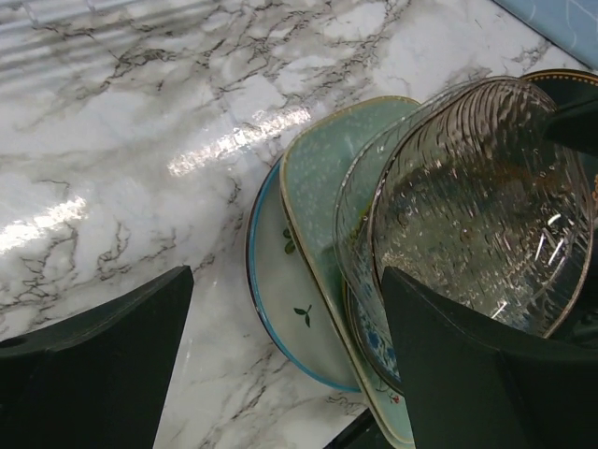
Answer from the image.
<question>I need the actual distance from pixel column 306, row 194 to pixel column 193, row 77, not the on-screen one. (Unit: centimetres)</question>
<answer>11.4 cm.</answer>
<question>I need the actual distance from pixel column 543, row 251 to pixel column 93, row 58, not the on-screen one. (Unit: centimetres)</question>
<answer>29.5 cm.</answer>
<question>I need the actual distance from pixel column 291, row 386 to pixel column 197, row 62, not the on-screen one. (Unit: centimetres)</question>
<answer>23.9 cm.</answer>
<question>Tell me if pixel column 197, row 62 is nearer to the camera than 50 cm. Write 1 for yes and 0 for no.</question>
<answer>1</answer>
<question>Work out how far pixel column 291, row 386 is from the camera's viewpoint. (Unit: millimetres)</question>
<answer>270 mm.</answer>
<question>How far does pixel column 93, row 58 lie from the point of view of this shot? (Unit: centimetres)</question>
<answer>21.8 cm.</answer>
